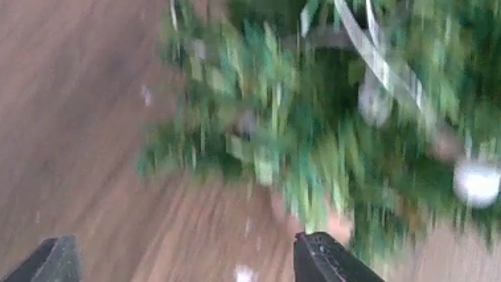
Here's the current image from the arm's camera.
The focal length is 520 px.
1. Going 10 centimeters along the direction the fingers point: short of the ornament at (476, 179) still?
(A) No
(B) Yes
(A)
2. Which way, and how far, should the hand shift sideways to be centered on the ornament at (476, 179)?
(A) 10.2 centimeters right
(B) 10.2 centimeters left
(A)
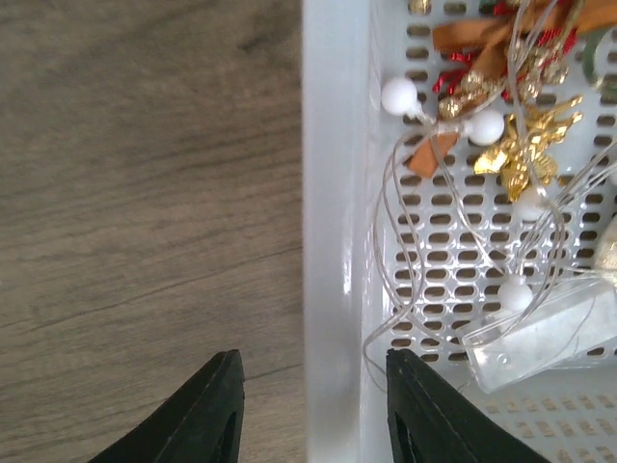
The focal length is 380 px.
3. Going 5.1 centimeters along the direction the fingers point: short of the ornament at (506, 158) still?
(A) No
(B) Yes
(B)
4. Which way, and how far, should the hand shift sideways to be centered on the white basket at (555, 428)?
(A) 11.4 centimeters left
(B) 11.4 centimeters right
(B)
